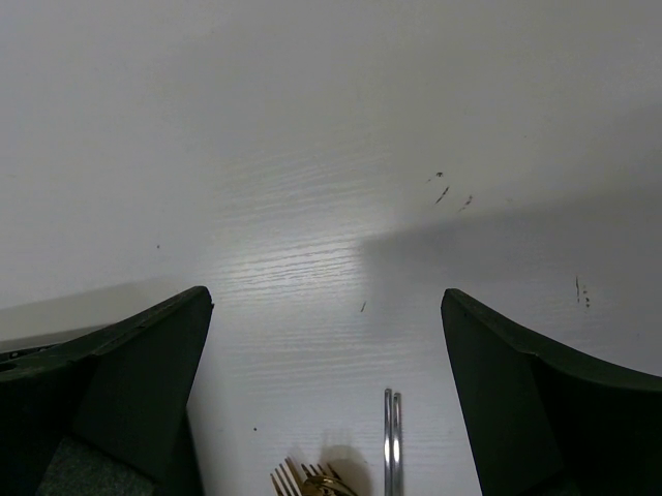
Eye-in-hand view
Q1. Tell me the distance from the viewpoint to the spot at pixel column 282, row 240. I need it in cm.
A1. ~26.0 cm.

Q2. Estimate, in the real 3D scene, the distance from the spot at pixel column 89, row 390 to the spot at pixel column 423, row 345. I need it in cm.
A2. ~18.8 cm.

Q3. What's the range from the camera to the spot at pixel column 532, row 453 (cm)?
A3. ~7.9 cm.

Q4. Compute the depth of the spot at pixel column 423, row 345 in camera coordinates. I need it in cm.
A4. ~23.7 cm.

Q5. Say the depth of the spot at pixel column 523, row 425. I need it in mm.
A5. ~82 mm.

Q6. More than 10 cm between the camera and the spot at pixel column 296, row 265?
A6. Yes.

